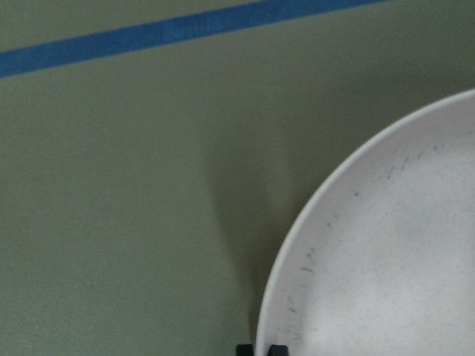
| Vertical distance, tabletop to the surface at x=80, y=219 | 0 cm |
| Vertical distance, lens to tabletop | 15 cm |
